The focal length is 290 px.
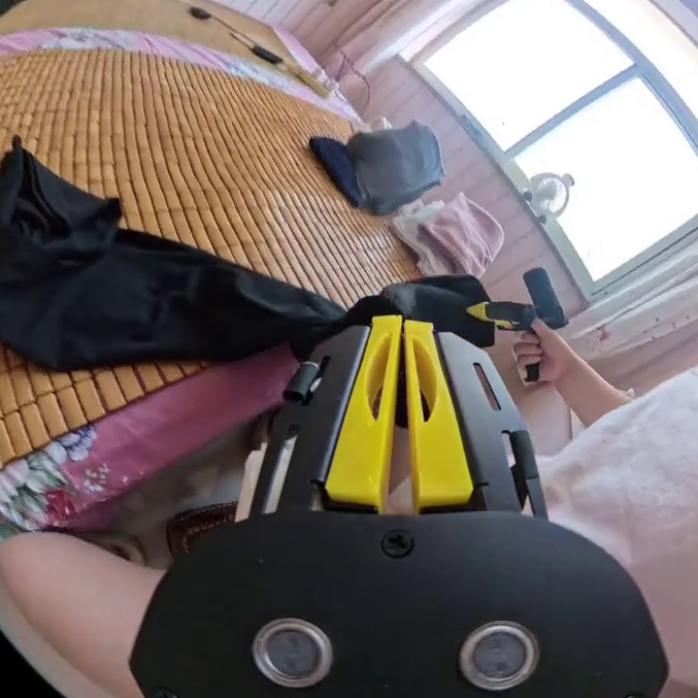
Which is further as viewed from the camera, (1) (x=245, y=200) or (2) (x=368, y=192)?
(2) (x=368, y=192)

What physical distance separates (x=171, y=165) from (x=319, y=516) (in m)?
0.546

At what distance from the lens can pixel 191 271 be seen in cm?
33.6

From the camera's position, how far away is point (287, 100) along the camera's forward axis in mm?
729

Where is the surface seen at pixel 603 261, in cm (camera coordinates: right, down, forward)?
(149.7, -49.8, 122.7)

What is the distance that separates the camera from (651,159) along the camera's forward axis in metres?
0.805

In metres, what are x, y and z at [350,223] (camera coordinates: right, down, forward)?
(-0.005, -0.295, 0.651)

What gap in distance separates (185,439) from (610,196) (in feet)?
6.791

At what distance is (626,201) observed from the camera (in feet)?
3.321

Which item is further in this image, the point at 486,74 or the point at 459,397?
the point at 486,74

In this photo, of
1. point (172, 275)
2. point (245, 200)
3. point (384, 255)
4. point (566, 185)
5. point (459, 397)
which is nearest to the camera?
point (459, 397)

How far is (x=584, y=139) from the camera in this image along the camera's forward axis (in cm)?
101.1

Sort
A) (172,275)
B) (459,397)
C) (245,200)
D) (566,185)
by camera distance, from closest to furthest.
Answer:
(459,397) < (172,275) < (245,200) < (566,185)

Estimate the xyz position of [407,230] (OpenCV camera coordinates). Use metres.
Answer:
(0.157, -0.330, 0.755)

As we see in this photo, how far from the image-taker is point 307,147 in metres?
0.684

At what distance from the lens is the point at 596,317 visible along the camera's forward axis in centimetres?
117.4

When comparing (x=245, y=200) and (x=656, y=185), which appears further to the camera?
(x=656, y=185)

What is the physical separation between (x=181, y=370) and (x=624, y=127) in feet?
7.262

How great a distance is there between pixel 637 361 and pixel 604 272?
58.8 centimetres

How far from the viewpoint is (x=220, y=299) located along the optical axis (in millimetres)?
344

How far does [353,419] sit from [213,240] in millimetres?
405

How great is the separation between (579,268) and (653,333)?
1.928 feet

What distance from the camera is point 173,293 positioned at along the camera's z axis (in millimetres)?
314
